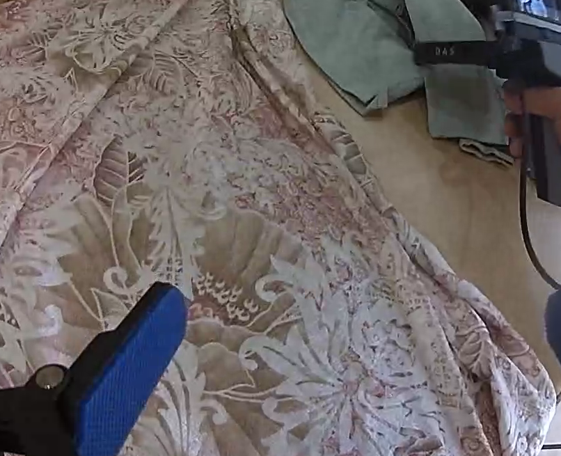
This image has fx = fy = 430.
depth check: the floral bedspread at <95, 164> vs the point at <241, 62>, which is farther the point at <241, 62>
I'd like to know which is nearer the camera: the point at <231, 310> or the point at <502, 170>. the point at <231, 310>
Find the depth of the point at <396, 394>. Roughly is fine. ~26cm
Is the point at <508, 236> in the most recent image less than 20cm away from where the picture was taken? nope
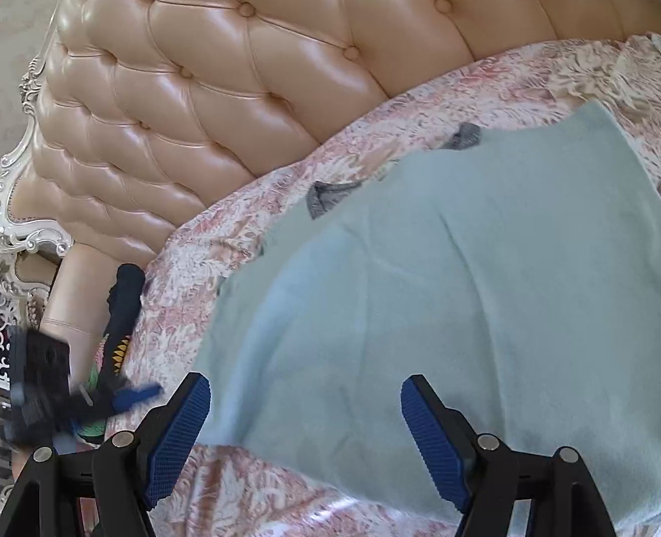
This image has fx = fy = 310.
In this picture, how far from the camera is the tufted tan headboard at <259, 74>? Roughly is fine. ~35cm
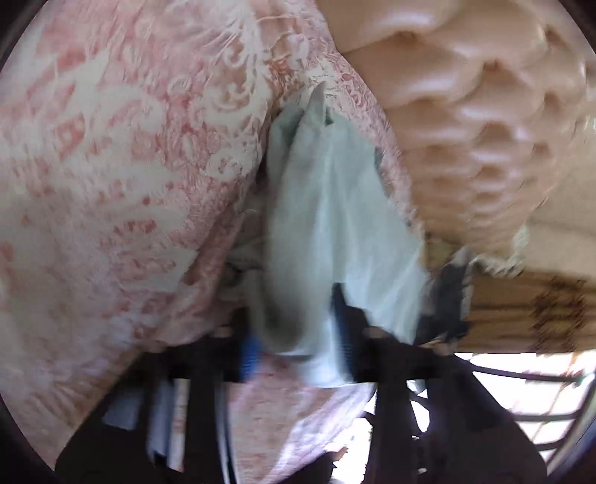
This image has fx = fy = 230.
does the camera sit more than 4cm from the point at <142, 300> yep
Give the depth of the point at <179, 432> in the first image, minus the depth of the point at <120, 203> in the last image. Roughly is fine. 14cm
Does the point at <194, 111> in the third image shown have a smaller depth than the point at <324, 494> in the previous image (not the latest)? yep
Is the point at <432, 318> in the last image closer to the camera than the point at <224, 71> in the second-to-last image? nope
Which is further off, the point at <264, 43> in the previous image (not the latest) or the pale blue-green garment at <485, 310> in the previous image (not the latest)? the point at <264, 43> in the previous image (not the latest)
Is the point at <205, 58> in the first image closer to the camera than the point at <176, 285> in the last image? nope
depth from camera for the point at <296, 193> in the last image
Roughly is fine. ~12cm
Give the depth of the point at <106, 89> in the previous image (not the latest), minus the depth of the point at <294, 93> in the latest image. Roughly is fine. 20cm
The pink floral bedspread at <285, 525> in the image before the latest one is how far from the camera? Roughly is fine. ~15cm
